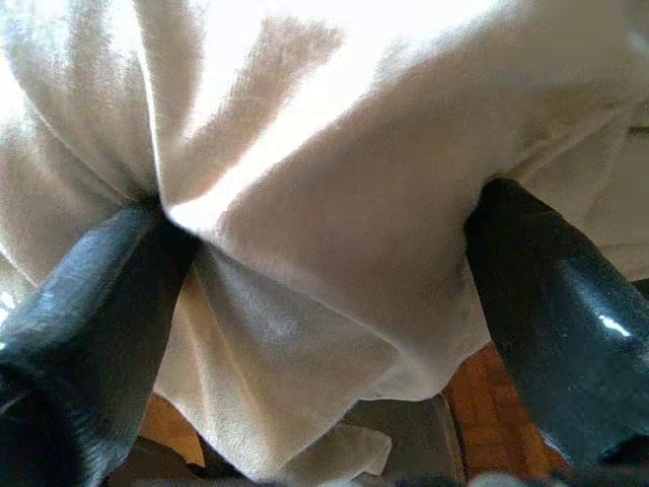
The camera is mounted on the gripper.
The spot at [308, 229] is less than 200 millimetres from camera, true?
Yes.
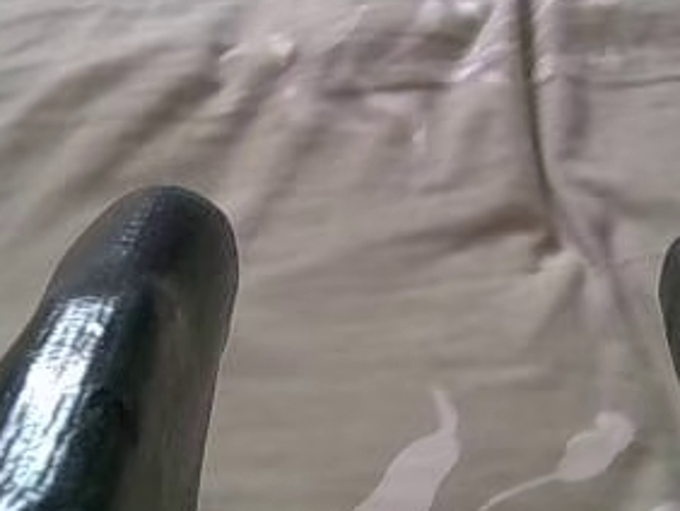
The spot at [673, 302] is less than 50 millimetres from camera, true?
No.
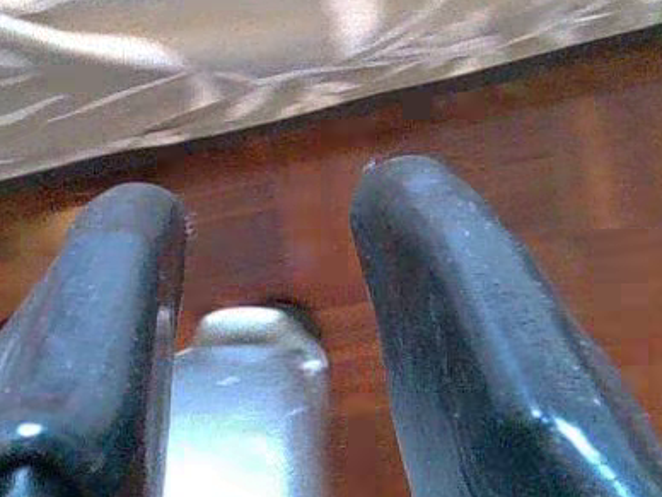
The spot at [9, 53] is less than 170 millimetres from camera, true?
No.
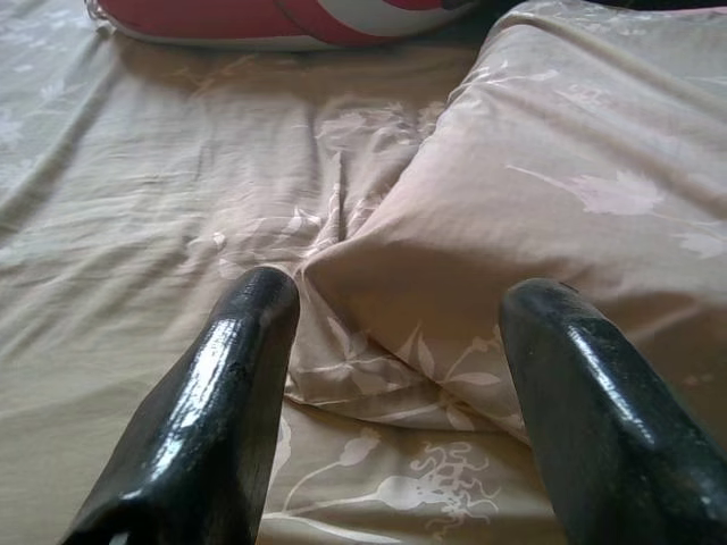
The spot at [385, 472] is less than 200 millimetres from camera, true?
No.
